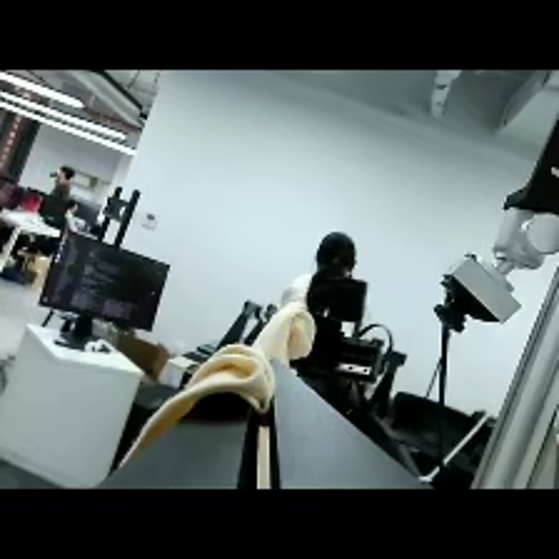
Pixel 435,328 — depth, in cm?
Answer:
The depth is 360.0 cm.
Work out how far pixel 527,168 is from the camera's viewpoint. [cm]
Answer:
Maybe 374.5 cm.
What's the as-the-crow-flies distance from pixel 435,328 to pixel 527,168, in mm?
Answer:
Roughly 1177 mm.
